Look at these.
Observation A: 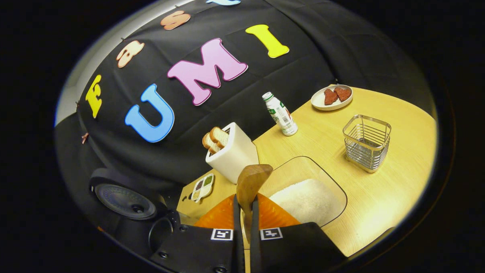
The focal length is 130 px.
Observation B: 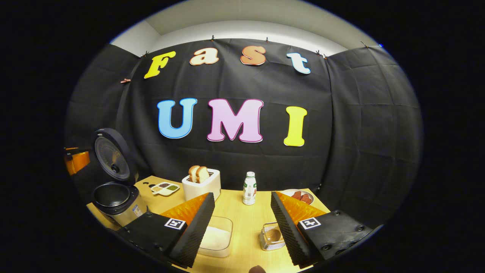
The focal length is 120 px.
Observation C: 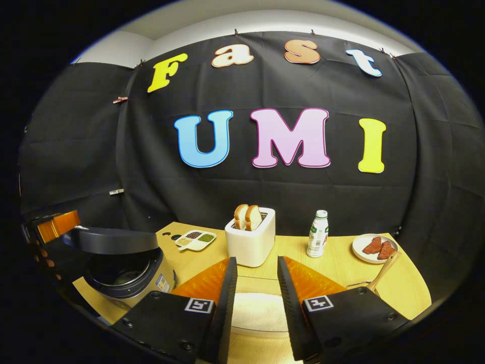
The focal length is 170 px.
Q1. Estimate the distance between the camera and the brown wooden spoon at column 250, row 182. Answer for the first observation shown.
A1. 11.0 cm

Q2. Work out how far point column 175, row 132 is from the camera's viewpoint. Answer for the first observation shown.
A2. 66.6 cm

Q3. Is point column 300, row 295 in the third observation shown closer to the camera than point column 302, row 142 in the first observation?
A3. yes

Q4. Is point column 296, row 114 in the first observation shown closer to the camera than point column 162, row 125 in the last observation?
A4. yes

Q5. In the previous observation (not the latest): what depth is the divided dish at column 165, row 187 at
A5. 57.8 cm

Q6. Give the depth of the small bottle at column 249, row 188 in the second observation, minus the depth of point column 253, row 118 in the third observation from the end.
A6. -19.8 cm

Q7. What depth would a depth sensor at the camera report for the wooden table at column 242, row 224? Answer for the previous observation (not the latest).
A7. 38.9 cm

